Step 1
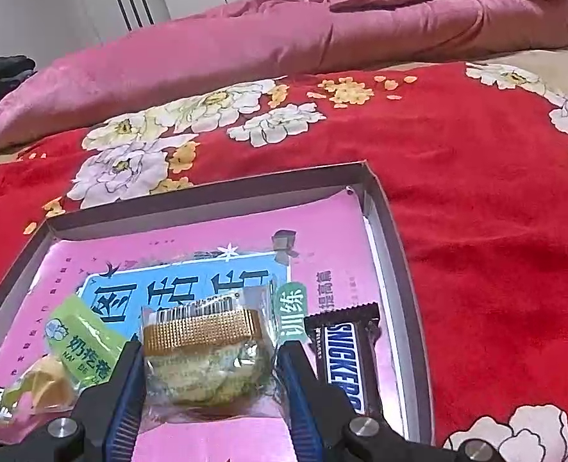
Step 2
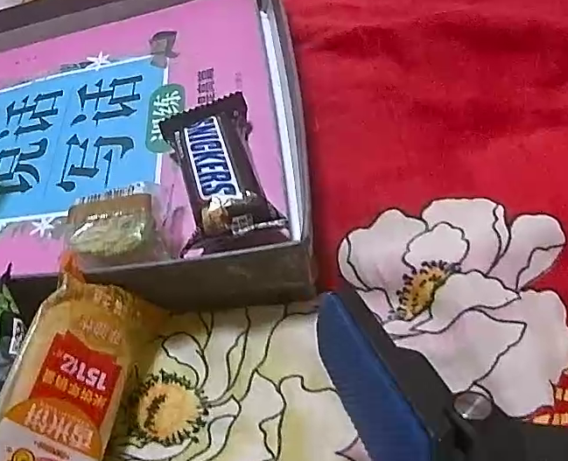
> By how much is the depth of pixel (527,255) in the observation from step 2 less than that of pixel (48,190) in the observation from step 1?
0.269 metres
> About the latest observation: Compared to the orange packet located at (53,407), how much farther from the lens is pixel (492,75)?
Roughly 0.101 metres
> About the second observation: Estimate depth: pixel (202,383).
Roughly 0.182 metres
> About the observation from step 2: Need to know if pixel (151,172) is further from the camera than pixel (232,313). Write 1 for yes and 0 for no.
1
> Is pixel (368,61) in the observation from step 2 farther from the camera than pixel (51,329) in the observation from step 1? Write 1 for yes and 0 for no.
1
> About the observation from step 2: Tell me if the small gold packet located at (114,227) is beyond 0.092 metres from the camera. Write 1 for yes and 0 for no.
1
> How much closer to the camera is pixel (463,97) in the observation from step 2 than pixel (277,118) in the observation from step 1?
0.195 metres
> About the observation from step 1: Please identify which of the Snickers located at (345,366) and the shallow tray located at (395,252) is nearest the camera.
The Snickers
